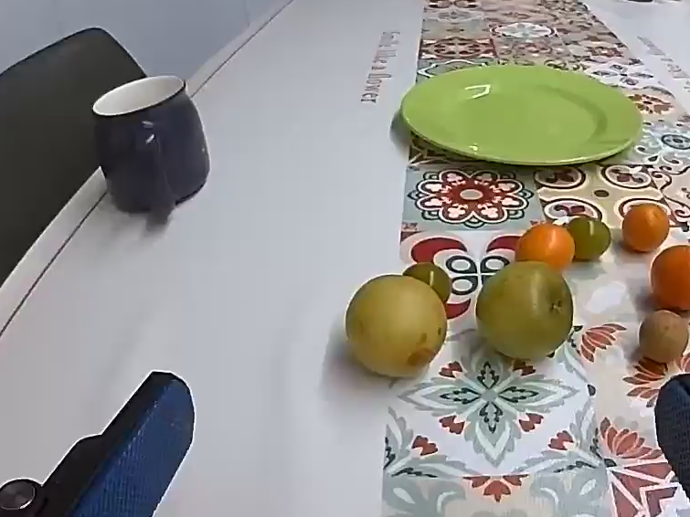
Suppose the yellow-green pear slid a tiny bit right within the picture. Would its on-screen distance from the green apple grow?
no
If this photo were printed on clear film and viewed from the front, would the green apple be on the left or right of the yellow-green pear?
right
